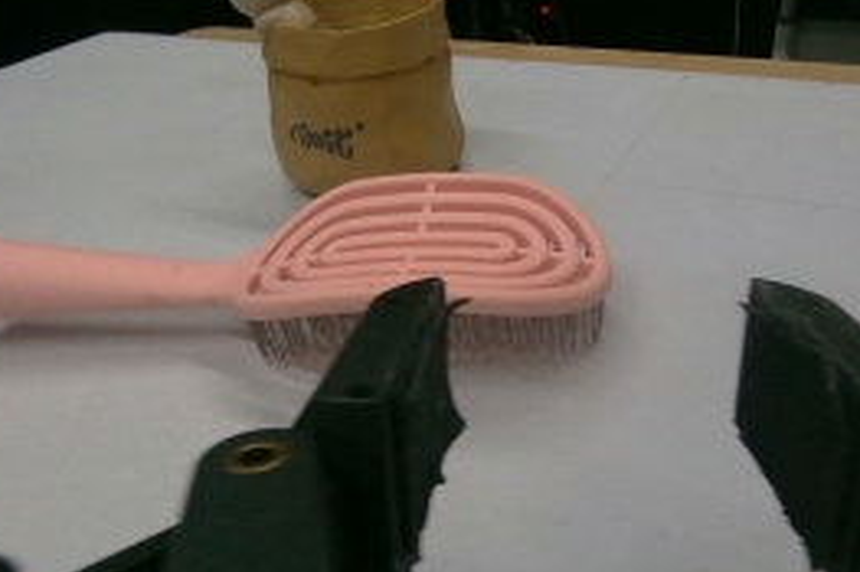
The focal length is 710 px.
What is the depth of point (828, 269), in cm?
24.9
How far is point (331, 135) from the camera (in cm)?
29.2
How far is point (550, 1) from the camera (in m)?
1.88
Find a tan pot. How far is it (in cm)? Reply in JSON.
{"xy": [364, 106], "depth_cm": 28.3}
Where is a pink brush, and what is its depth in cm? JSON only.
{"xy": [485, 230], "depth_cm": 22.8}
